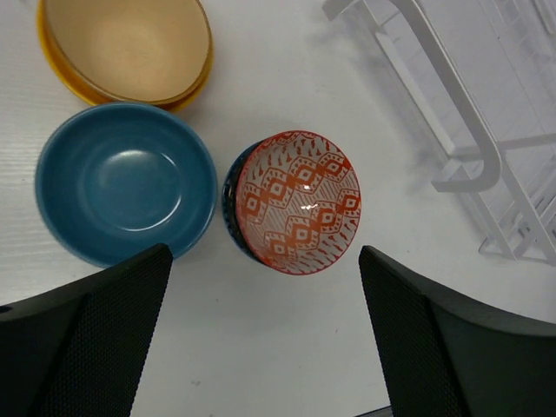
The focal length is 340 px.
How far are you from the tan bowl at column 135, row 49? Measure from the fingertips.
9.4 inches
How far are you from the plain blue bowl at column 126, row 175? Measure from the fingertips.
6.6 inches
